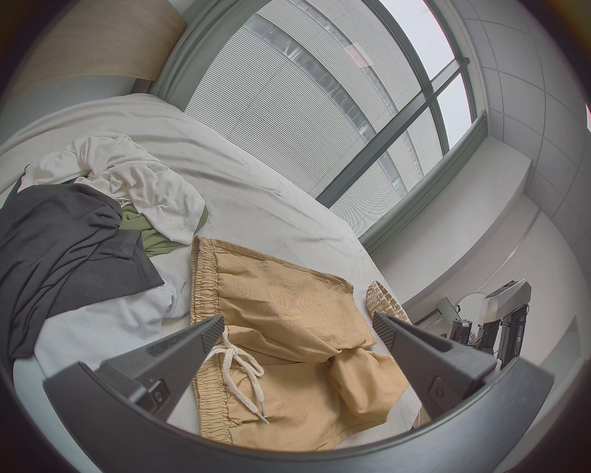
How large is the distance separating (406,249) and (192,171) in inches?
88.94

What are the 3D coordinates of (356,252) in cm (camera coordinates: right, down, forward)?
(41.3, 10.3, 103.2)

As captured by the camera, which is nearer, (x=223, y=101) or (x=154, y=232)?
(x=154, y=232)

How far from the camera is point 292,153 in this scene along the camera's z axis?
1150mm

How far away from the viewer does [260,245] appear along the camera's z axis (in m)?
0.375

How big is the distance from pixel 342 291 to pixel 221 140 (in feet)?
3.024

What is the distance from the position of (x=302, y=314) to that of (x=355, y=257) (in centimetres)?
72.2

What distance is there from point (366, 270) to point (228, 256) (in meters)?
0.826

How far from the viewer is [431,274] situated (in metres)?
1.522

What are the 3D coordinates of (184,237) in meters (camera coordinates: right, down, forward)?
(-0.186, 0.001, 0.236)

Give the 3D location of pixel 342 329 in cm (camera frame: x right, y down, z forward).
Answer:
(8.8, 17.2, 26.5)

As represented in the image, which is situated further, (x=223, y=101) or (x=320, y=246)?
(x=223, y=101)

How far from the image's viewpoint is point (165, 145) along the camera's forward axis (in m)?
0.345

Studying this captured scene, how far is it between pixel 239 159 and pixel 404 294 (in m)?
2.192

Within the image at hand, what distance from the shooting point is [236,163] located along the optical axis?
0.654m

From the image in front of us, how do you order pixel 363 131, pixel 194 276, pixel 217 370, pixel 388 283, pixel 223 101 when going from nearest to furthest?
pixel 217 370
pixel 194 276
pixel 223 101
pixel 363 131
pixel 388 283

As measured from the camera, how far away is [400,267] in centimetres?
180.8

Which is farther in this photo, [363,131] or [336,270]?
[363,131]

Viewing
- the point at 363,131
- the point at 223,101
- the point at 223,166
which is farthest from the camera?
the point at 363,131

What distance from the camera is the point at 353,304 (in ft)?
1.490

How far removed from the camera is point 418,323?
1778 mm

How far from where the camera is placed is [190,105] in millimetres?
715

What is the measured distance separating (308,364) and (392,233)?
2.085m
